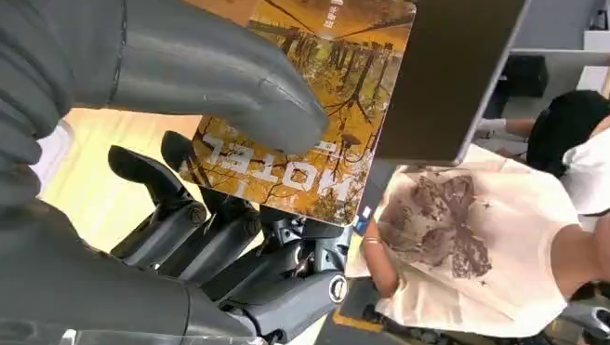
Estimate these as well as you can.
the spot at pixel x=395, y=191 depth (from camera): 100.1 cm
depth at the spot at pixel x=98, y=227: 32.5 cm
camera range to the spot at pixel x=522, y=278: 80.0 cm
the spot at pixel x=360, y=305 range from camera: 209.5 cm
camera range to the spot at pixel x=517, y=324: 80.1 cm
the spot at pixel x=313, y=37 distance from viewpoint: 13.2 cm
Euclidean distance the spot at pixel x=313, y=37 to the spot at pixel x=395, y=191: 90.2 cm
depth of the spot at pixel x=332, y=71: 12.8 cm
